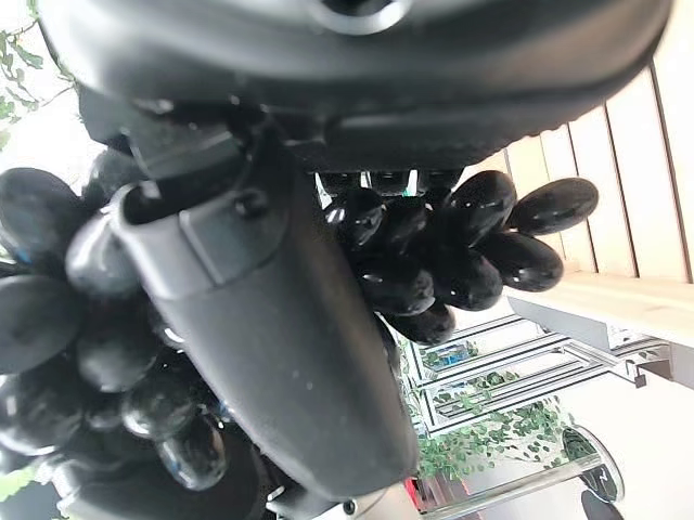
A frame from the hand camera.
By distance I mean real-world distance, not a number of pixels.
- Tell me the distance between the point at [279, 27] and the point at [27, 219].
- 79 millimeters
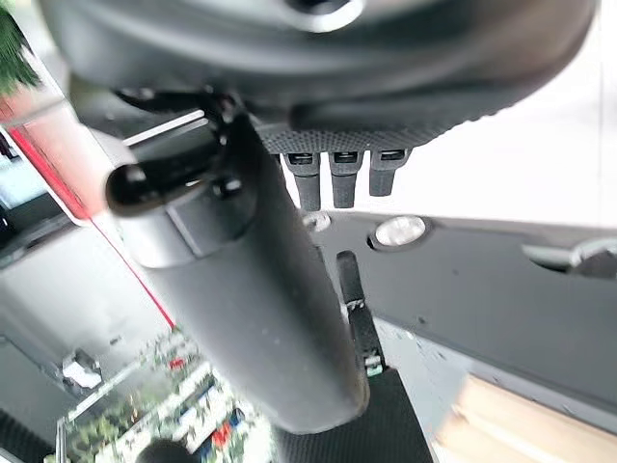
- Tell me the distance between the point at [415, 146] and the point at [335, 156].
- 57 millimeters
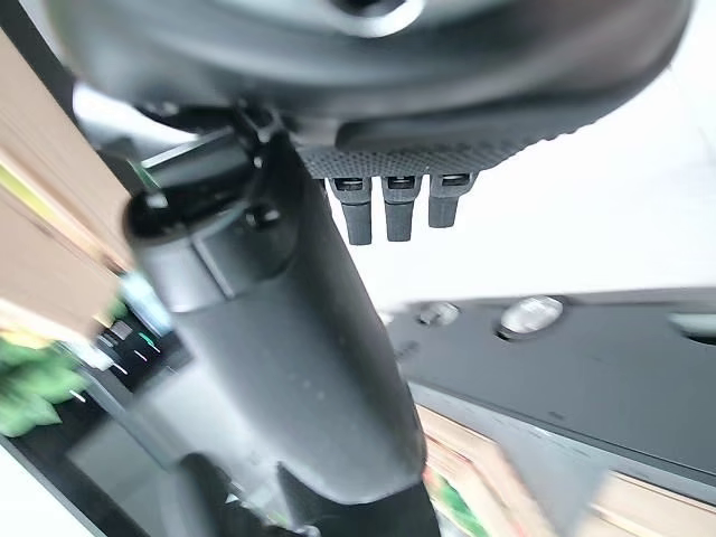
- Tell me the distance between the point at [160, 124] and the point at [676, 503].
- 660 millimeters
